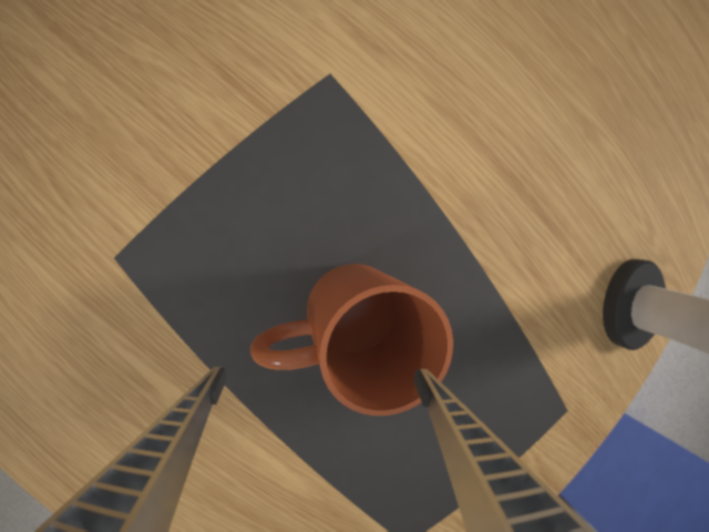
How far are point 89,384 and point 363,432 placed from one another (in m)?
0.224

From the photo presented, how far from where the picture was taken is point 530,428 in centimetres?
32.3

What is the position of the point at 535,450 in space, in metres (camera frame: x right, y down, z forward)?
(0.183, 0.180, 0.329)

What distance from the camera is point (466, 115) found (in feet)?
0.915

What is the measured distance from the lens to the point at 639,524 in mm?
866

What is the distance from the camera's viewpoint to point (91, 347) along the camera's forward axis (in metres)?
0.245

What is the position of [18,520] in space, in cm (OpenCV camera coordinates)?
(-132.4, 105.1, 90.1)

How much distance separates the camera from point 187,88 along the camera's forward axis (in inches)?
9.42

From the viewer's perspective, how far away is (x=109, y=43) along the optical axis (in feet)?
0.727

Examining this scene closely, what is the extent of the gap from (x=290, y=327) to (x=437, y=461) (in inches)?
7.31

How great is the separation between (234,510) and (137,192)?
273 mm

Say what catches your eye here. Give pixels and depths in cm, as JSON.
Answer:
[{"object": "mug", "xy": [366, 339], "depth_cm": 27.8}]

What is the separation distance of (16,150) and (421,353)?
33.7 cm

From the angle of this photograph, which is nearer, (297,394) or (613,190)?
(297,394)

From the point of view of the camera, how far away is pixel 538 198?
0.298 m

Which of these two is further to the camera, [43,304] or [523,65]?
[523,65]

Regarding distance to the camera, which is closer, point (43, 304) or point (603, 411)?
point (43, 304)

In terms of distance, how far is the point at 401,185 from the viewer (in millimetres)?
275
